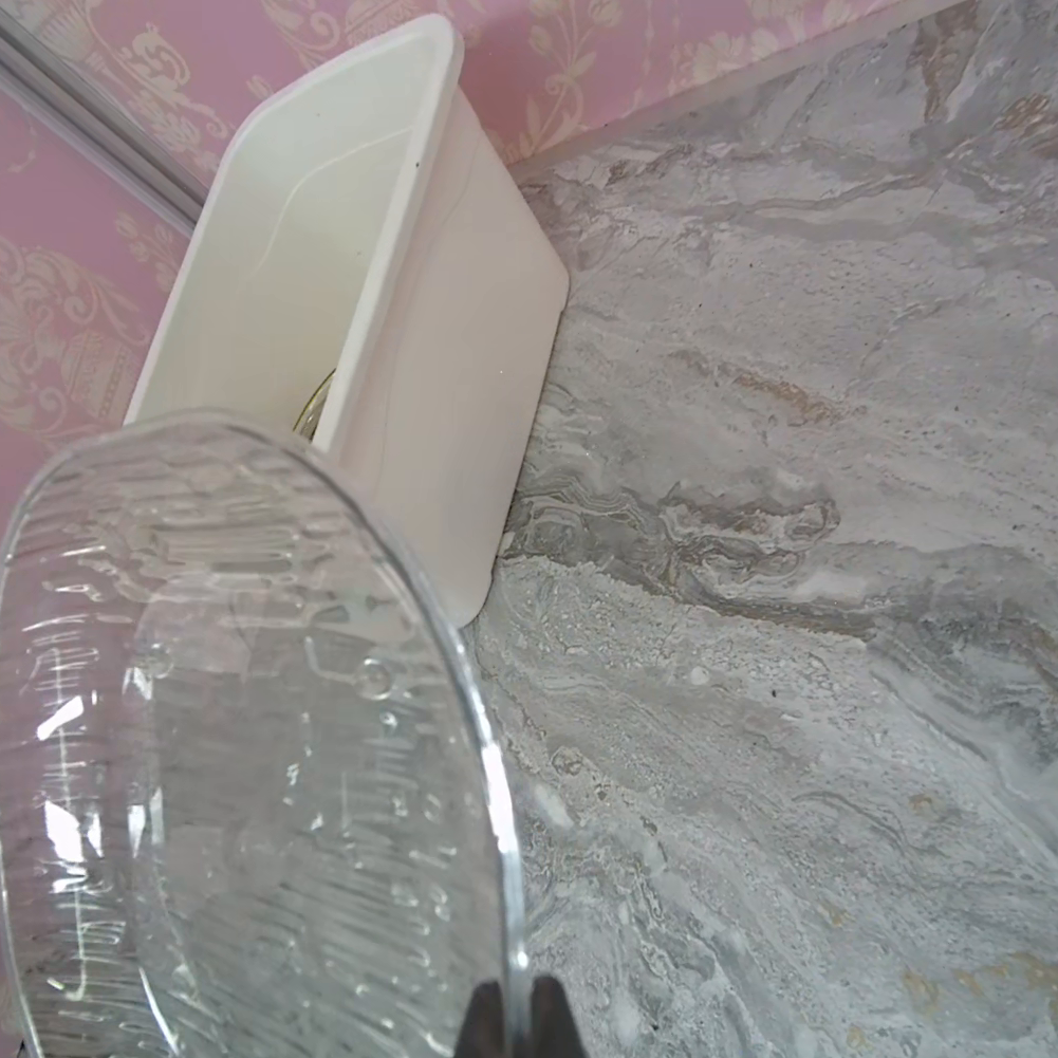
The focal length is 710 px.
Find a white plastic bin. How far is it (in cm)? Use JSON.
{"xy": [348, 257], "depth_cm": 59.7}
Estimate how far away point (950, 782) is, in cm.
32.1
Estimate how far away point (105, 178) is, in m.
0.71
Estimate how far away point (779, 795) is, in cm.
35.9
